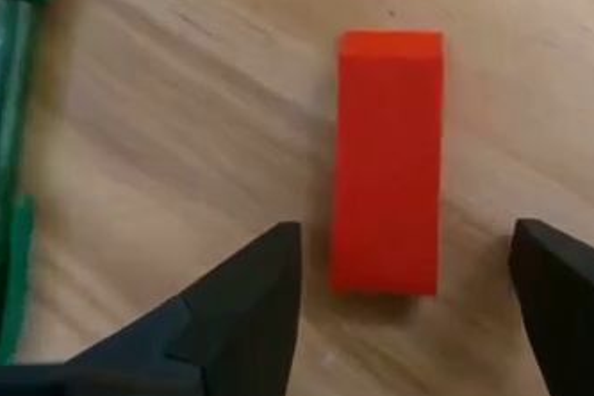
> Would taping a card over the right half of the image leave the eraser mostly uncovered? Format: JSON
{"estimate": "no"}
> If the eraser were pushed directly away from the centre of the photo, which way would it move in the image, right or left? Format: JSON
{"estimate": "right"}
